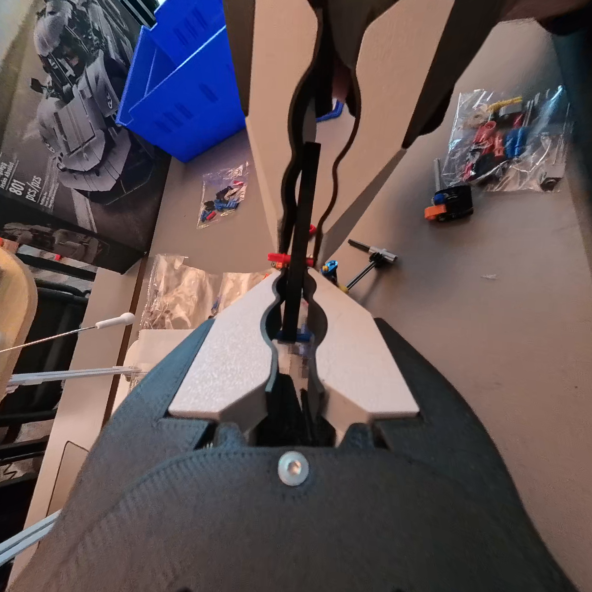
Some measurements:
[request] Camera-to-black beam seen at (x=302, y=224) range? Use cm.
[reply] ~12.5 centimetres
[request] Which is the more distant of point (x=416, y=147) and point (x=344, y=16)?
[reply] point (x=416, y=147)
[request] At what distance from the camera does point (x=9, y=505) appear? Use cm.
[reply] ~129.0 centimetres
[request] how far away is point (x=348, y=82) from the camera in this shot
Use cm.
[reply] ~12.3 centimetres
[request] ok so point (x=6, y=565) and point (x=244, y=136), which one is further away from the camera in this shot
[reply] point (x=6, y=565)
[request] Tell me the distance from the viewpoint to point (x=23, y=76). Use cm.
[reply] ~29.9 centimetres
